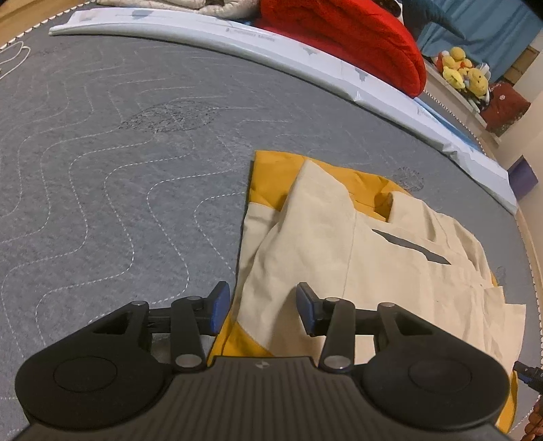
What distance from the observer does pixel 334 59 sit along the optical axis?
0.56m

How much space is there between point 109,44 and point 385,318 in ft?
2.04

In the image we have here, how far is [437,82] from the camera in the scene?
94.2cm

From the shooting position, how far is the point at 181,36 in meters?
0.41

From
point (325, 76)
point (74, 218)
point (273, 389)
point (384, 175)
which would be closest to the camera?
point (273, 389)

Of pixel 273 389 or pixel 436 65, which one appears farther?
pixel 436 65

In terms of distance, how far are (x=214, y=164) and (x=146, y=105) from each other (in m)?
0.15

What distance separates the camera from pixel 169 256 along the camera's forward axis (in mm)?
219

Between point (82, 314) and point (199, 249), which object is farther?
point (199, 249)

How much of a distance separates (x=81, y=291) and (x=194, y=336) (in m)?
0.17

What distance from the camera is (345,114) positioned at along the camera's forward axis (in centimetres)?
47.1

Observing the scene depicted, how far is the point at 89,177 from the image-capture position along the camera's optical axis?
0.22m

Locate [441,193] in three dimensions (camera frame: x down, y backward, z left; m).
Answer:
(-0.076, -0.477, -0.404)

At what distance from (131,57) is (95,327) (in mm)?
490

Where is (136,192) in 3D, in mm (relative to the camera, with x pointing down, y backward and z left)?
(-35, -237, 133)

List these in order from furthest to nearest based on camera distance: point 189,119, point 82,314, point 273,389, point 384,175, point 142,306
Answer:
point 384,175 > point 189,119 > point 82,314 > point 142,306 > point 273,389

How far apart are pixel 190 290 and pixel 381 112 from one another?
591mm

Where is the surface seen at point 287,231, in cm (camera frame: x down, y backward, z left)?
(0.4, -18.9, -1.7)

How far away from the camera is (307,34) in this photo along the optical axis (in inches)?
22.01

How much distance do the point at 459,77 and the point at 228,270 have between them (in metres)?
1.53

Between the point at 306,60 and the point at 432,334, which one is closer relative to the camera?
the point at 432,334

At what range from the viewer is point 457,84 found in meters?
0.91

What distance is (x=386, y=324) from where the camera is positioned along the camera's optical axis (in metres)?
0.08
